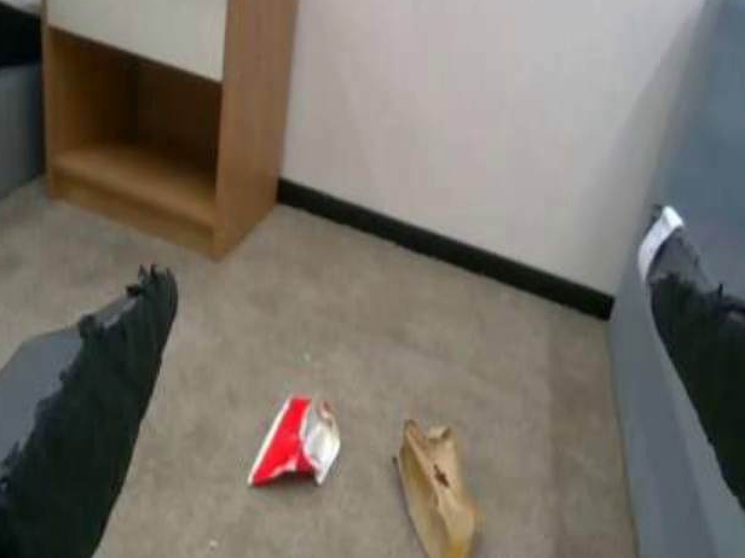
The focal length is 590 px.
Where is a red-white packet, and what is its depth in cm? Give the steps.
Pixel: (296, 442)
Edges: (266, 434), (333, 465)
Apparent size = √((333 - 266)² + (465 - 434)²) = 74 px
Physical size ≈ 10.0 cm
Depth = focal length × physical size / apparent size = 590 × 10.0 / 74 = 79.7 cm
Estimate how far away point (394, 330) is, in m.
1.144
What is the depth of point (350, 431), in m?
0.902
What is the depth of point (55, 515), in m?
0.078
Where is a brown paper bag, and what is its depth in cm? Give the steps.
Pixel: (439, 500)
Edges: (408, 511), (469, 492)
Apparent size = √((469 - 408)² + (511 - 492)²) = 64 px
Physical size ≈ 8.4 cm
Depth = focal length × physical size / apparent size = 590 × 8.4 / 64 = 77.4 cm
